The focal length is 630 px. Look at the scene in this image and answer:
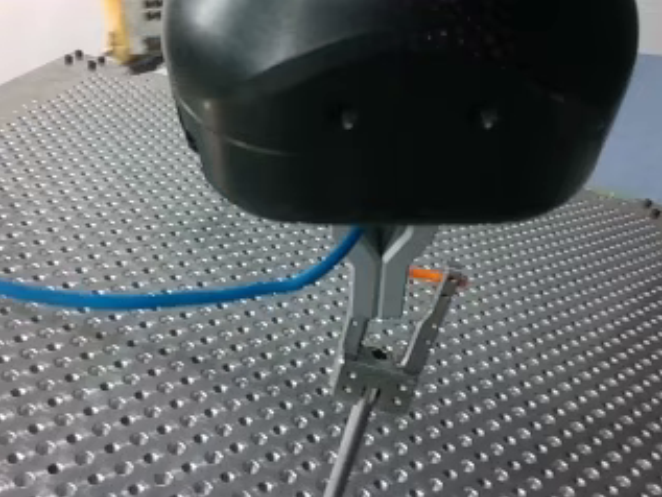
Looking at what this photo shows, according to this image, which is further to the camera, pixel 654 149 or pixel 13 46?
pixel 13 46

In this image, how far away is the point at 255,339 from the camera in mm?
422

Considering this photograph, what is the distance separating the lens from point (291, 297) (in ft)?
1.548

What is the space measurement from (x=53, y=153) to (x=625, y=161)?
2.875 feet

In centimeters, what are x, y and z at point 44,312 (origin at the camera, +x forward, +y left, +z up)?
(39.9, 18.0, -4.0)

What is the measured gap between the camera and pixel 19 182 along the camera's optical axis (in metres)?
0.527

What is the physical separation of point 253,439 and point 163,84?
0.580 m

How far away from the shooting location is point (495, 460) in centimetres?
37.5

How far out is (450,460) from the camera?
36.7 cm

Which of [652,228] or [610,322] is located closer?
[610,322]

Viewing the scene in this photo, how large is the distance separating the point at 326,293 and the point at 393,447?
6.02 inches

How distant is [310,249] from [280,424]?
20.6cm

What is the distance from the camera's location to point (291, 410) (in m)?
0.373

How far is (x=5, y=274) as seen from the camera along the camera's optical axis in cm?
42.1

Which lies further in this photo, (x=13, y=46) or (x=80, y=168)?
(x=13, y=46)

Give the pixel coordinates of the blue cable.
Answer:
(107,299)

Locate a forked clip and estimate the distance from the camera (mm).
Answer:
(379, 368), 230 mm

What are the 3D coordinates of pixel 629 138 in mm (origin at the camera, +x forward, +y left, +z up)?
(1089, -506, 186)

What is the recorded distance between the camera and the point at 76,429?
327mm
